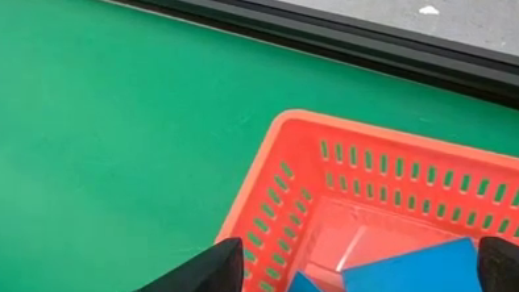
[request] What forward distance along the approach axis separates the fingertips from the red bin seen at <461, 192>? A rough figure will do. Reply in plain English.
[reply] Along the tool axis, the red bin seen at <461, 192> sits beyond the tool tip by 7cm.
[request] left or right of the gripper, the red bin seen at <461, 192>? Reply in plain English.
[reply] From the hand's current position, the red bin seen at <461, 192> is to the right.
